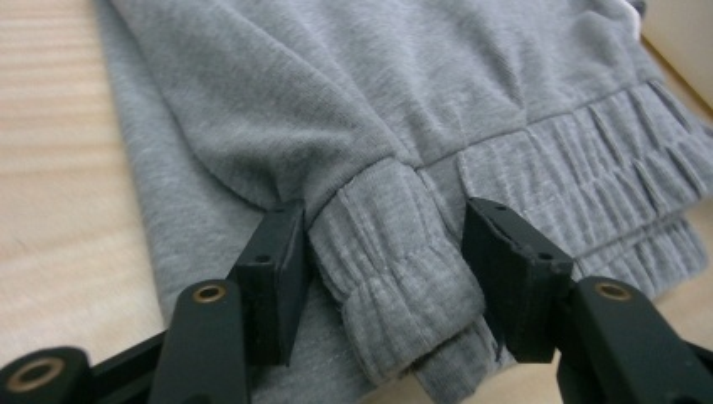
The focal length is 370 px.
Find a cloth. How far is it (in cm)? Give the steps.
Position in the image: (382, 108)
Opposite edges: (140, 201), (695, 201)
Size in pixels = 695 - 140 = 555 px
Actual size ~ 15.5 cm
Distance from the camera = focal length * actual size / size in pixels = 370 * 15.5 / 555 = 10.3 cm
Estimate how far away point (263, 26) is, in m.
0.110
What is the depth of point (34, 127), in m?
0.113
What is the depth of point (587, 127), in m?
0.112
